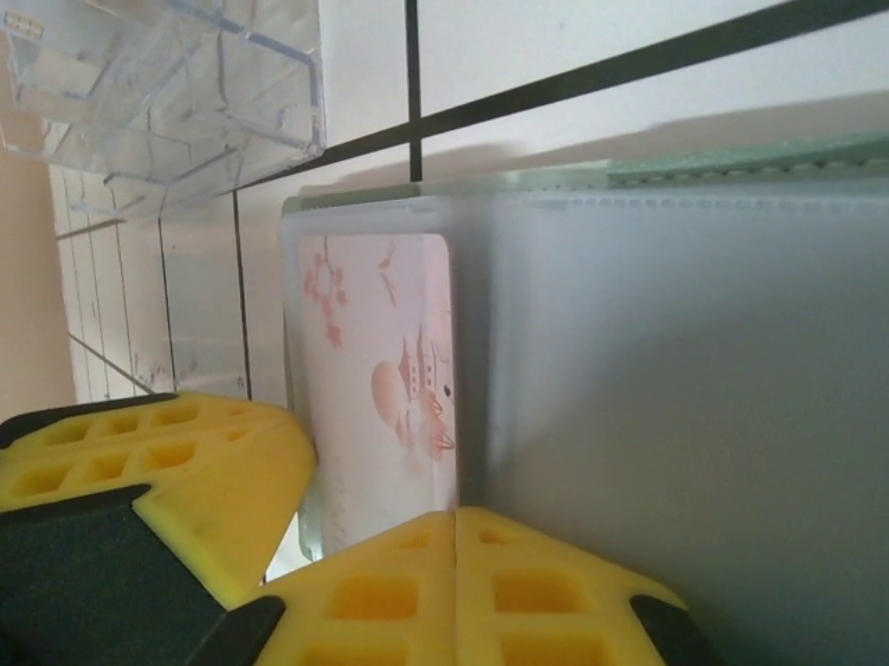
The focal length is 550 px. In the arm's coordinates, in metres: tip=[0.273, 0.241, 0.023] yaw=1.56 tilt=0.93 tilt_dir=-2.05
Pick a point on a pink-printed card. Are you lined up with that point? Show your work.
Pink-printed card: at (378, 336)
Where the gripper would land if lowered straight down: (507, 520)
Error right in the picture ~ -0.023 m
Error up in the picture ~ 0.034 m
Picture right, in the arm's axes = (cos(yaw), sin(yaw)) = (cos(1.56), sin(1.56)) = (0.011, 1.000)
Picture up, in the arm's axes = (-sin(yaw), cos(yaw)) = (-1.000, 0.011)
Move = error right * picture right + error up * picture up = -0.023 * (0.011, 1.000) + 0.034 * (-1.000, 0.011) = (-0.034, -0.023) m
Goal = tip + move = (0.273, 0.241) + (-0.034, -0.023) = (0.239, 0.218) m
Length of the move = sqrt((-0.034)**2 + (-0.023)**2) = 0.041 m
Lined up (within 0.02 m)? 0.041 >= 0.02, so no
